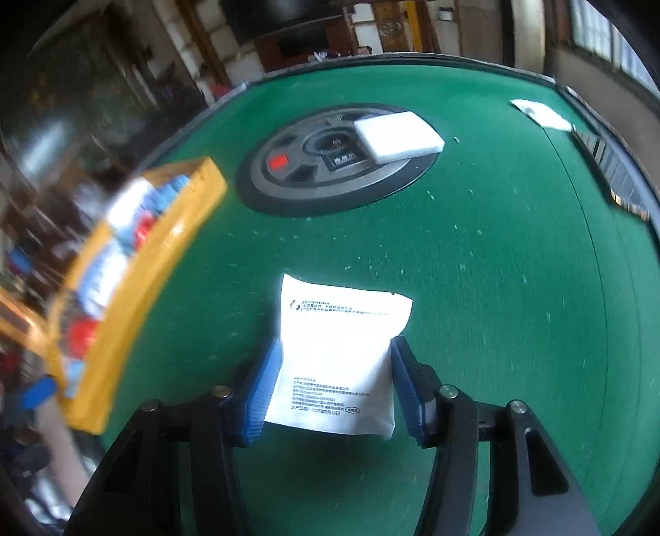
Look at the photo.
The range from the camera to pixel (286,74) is 0.53 m.
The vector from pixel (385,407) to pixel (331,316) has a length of 0.05 m.
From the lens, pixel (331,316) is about 0.12 m away.
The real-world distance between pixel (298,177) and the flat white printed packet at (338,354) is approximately 0.19 m.
